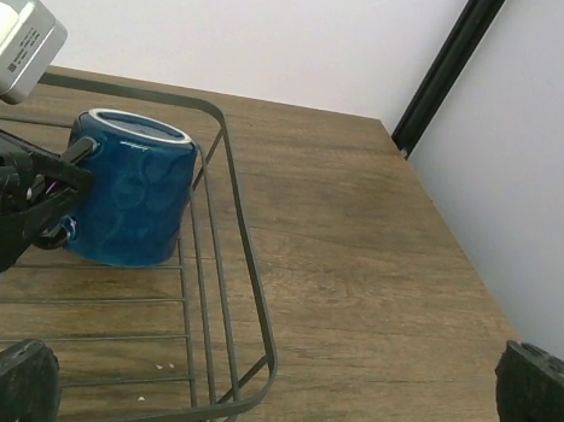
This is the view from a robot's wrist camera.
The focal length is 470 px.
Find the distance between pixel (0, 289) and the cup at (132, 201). about 12.4cm
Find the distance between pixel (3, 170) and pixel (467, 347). about 39.3cm
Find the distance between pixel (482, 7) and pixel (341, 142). about 24.2cm
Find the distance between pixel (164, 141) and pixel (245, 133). about 28.2cm
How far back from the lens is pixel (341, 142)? about 62.7cm
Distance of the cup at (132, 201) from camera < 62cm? yep
